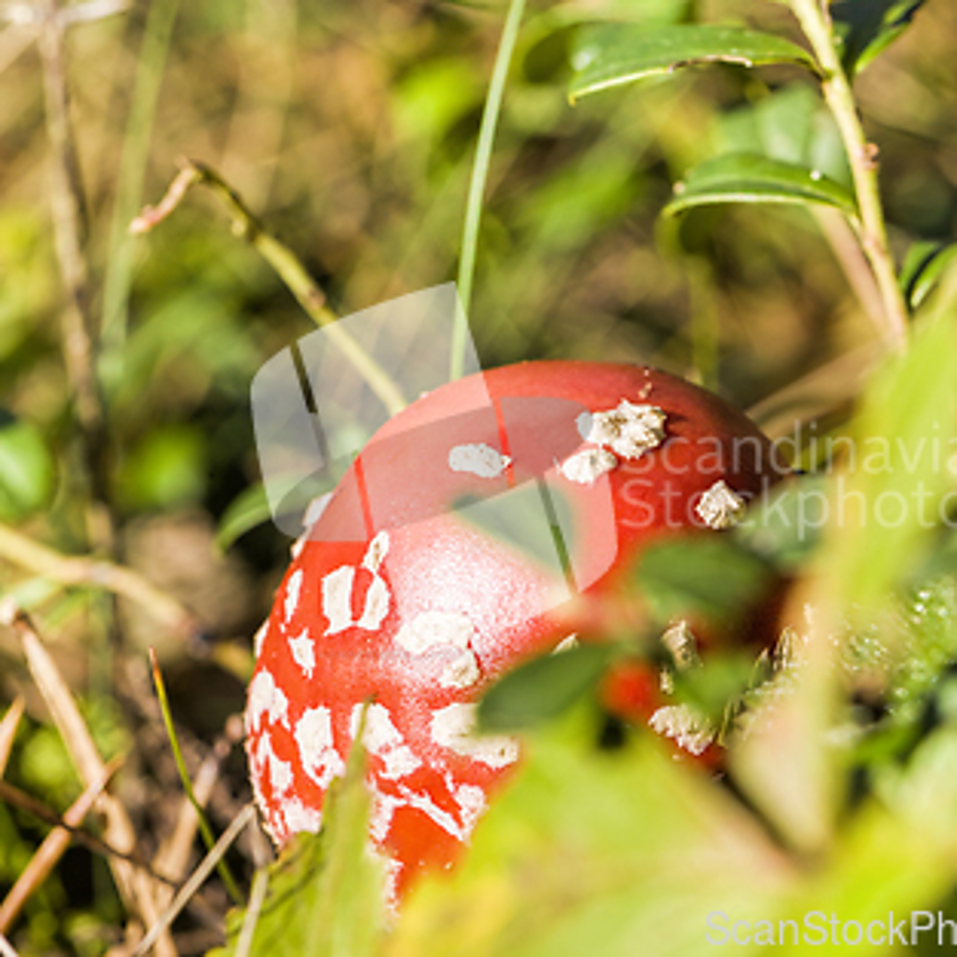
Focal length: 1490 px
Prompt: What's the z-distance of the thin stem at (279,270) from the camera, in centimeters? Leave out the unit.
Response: 17.2

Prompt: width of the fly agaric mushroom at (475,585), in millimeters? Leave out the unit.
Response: 54

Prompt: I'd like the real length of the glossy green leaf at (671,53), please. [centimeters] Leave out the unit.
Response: 2.2

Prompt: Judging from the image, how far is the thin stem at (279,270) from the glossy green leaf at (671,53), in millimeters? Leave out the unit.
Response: 56

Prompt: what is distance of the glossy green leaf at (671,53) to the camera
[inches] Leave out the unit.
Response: 5.5

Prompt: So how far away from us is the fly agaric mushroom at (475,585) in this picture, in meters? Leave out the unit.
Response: 0.130

